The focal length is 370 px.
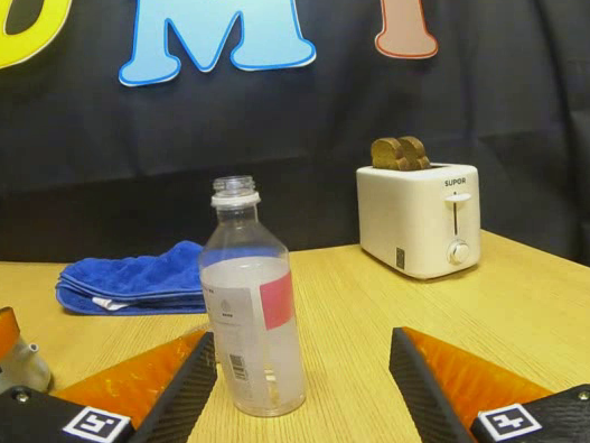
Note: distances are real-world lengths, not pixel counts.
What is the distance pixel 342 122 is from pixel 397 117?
0.362 feet

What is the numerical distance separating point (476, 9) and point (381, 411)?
2.679ft

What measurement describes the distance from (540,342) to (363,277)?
0.906 ft

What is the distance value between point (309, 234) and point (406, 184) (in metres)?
0.257

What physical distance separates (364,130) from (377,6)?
11.44 inches

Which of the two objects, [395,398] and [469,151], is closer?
[395,398]

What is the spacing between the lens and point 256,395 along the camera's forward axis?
0.218 meters

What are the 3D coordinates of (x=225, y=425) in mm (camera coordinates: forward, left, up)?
(219, 50, -171)

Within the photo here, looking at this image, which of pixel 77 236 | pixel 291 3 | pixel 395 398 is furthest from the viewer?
pixel 77 236

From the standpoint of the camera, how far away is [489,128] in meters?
0.621

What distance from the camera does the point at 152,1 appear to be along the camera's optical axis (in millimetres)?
509

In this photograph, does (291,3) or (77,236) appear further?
(77,236)

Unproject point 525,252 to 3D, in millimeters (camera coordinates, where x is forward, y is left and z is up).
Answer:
(481, -364, -67)

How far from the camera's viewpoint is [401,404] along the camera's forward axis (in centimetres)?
22.6

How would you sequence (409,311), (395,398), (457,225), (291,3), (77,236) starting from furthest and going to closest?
(77,236)
(291,3)
(457,225)
(409,311)
(395,398)

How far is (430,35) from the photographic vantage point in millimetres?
582

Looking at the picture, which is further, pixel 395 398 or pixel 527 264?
pixel 527 264

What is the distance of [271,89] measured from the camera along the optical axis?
57.3 cm

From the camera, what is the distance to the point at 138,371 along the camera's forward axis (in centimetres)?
11.0

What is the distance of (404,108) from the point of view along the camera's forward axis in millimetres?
609

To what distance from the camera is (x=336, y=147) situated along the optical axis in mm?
611

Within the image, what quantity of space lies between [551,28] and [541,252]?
537mm

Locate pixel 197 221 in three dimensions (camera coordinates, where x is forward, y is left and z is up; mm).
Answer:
(617, 173, -2)
